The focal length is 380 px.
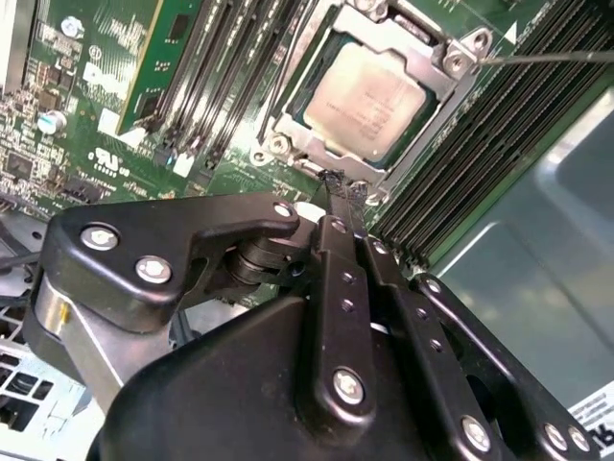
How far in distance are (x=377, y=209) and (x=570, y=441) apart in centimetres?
13.5

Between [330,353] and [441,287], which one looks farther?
[441,287]

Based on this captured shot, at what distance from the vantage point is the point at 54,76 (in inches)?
6.50

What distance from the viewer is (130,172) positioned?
0.192 m

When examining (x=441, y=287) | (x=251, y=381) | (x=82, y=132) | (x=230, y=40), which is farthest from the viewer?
(x=82, y=132)

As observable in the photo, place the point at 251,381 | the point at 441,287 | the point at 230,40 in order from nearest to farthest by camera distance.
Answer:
the point at 251,381
the point at 441,287
the point at 230,40

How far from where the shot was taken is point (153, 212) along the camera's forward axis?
85 millimetres

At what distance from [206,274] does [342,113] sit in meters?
0.102

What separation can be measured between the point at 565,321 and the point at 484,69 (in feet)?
0.355

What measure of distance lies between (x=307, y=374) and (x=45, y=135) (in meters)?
0.185

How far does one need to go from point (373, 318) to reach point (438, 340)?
0.067 feet

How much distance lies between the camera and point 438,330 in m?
0.092

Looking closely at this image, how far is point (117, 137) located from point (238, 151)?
0.191ft

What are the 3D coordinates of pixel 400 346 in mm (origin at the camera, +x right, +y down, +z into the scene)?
(22, 27, 86)

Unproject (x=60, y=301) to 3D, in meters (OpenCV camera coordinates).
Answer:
(-0.046, 0.014, 0.070)

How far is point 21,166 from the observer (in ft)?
0.623

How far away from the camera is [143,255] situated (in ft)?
0.237

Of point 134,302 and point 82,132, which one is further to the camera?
point 82,132

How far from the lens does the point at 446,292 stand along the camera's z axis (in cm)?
12.0

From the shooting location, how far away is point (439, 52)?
0.517 feet

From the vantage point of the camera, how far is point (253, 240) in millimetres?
106

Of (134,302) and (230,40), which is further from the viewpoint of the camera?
(230,40)

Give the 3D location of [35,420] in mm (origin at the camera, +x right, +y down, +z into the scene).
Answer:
(-139, 98, 193)
